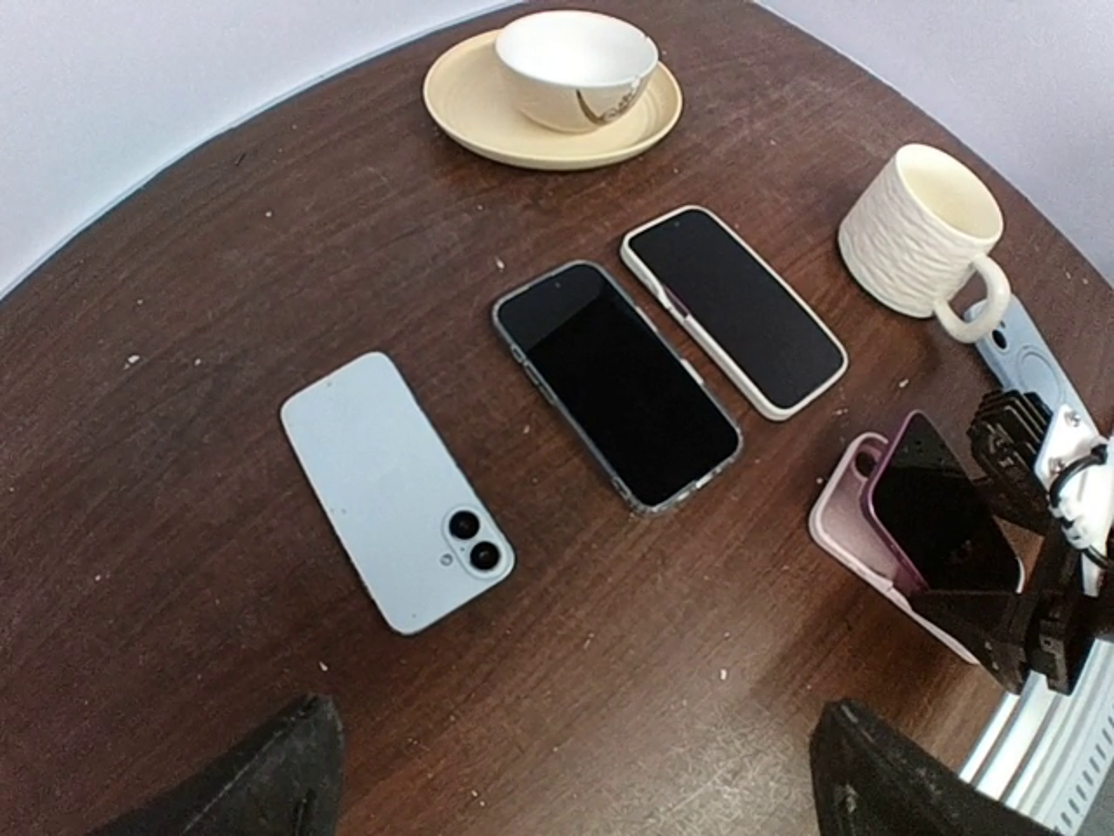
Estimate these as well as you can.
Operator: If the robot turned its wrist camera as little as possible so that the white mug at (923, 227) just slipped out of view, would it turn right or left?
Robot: Left.
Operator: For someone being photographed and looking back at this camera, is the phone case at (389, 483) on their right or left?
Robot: Right.
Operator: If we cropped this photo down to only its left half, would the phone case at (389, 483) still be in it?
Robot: Yes.
